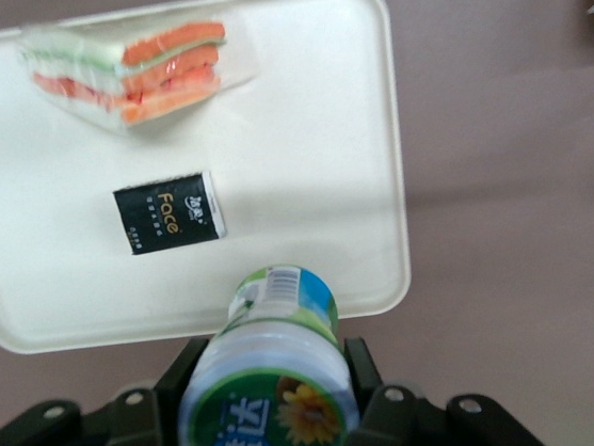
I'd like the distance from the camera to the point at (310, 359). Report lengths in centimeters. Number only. 12.0
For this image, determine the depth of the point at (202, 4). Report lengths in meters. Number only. 0.302
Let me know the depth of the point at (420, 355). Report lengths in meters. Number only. 0.378
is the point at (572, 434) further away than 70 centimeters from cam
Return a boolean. false
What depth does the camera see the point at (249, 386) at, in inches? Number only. 4.6
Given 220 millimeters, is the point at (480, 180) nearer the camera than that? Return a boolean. false
